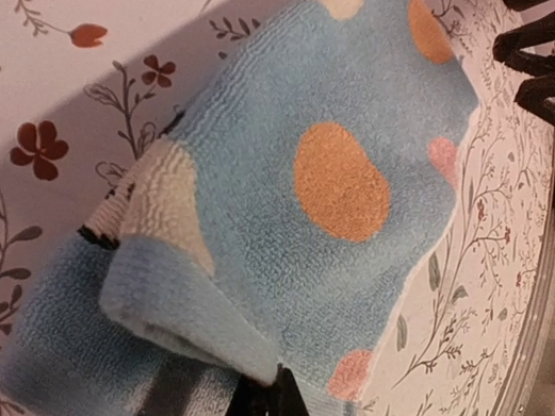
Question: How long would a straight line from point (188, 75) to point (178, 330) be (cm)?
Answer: 8.2 centimeters

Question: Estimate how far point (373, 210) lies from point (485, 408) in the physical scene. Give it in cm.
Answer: 26.0 centimeters

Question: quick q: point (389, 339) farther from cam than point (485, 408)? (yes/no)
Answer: no

